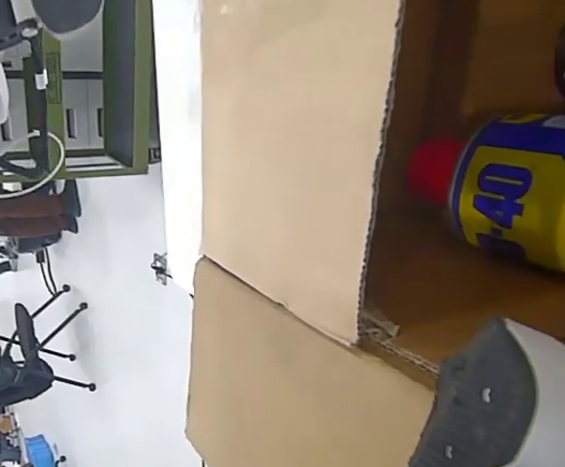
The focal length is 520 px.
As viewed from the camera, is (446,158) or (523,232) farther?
(446,158)

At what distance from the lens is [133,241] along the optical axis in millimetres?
2387

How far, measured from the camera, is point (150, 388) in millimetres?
2382

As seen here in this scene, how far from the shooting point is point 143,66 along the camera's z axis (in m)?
1.773

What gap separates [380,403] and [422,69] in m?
0.196

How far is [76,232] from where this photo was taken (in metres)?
3.085

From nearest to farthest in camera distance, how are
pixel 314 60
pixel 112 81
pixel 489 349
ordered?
pixel 489 349
pixel 314 60
pixel 112 81

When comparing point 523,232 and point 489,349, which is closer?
point 489,349

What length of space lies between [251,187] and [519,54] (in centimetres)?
16.0

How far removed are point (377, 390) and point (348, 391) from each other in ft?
0.048

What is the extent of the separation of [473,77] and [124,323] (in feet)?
8.354

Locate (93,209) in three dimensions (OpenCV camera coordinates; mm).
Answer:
(-1072, -130, 2802)

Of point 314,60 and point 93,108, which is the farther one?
point 93,108

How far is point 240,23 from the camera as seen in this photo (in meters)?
0.214

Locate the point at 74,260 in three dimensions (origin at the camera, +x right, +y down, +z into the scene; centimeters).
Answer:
(-137.4, 17.5, 320.2)

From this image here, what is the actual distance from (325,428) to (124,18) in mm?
1841

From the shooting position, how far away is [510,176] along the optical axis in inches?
9.28

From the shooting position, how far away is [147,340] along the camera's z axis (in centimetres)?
235.6

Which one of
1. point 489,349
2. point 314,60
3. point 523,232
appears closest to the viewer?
point 489,349

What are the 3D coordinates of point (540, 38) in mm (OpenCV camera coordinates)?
(123, -93, 279)

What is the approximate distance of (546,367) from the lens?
0.282 ft

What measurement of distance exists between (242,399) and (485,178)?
0.151 m

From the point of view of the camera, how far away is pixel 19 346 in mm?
3113
